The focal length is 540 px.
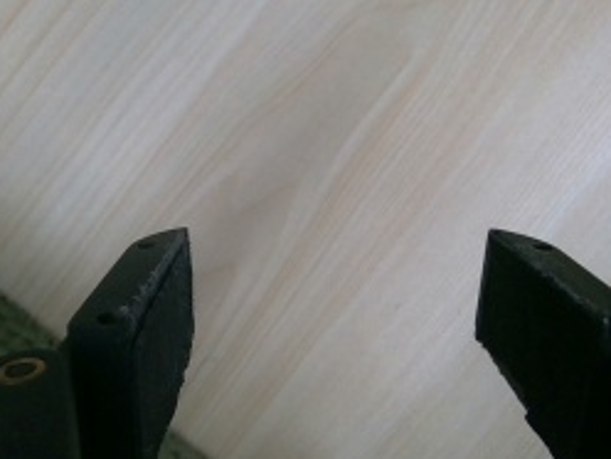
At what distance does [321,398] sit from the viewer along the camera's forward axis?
0.228m

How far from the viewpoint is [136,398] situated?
70mm

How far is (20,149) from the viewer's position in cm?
22.0

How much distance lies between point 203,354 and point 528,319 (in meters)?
0.164

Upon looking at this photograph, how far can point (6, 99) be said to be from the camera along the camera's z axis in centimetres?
21.8

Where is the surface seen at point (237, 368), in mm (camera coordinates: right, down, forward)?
(-29, 59, 227)

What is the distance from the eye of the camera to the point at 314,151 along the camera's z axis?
0.222 m

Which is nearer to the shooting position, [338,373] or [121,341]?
[121,341]

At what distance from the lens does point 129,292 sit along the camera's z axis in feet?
0.250

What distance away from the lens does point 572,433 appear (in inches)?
2.98

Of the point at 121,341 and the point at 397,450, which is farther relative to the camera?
the point at 397,450

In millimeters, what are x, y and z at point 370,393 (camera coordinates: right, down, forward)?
(28, 70, 229)

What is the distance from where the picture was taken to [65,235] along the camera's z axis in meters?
0.222

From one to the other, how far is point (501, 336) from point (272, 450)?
0.529ft

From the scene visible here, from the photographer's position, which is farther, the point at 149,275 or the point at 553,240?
the point at 553,240

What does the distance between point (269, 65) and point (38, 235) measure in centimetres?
12.0

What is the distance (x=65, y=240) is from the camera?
0.730 ft

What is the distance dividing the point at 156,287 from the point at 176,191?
146mm

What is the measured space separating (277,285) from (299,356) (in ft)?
0.105

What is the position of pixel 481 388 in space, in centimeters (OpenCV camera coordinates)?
(7.5, 6.8, 22.9)
